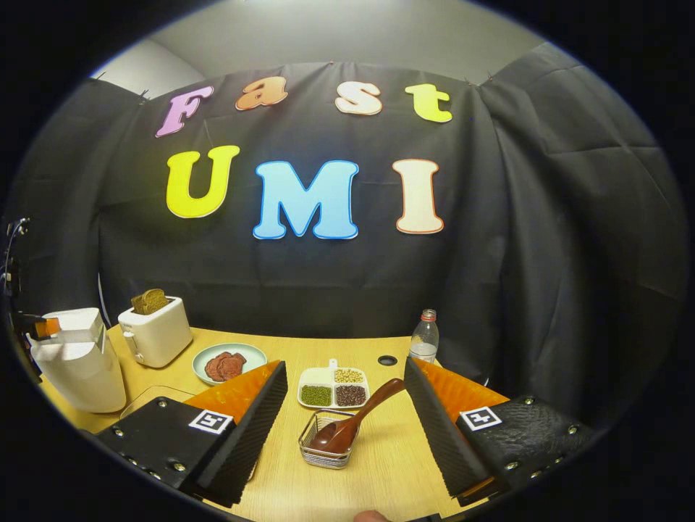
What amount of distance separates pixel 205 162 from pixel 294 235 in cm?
49.8

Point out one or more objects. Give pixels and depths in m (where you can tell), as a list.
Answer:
- wooden table [385, 464]
- small bottle [423, 340]: 0.426 m
- white toaster [157, 333]: 0.421 m
- cooker [79, 362]
- brown wooden spoon [357, 419]: 0.254 m
- wire chopstick holder [323, 451]

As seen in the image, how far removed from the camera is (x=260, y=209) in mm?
731

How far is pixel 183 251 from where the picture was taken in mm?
717

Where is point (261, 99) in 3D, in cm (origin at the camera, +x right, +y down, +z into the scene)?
(-34.7, -75.6, 68.5)

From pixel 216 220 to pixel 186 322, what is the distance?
1.342 feet

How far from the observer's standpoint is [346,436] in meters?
0.233

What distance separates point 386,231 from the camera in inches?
30.04

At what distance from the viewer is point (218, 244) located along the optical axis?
0.729 meters

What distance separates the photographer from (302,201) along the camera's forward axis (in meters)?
0.741

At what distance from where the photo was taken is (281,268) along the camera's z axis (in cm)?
75.2

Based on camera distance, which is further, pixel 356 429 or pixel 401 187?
pixel 401 187

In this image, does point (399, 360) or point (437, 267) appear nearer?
point (399, 360)

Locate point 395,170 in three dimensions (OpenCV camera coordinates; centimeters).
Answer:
(16.9, -35.7, 74.6)

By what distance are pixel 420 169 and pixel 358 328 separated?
67.3cm

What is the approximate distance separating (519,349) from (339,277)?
0.645 meters

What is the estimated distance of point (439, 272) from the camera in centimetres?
78.3

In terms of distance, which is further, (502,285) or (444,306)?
(444,306)
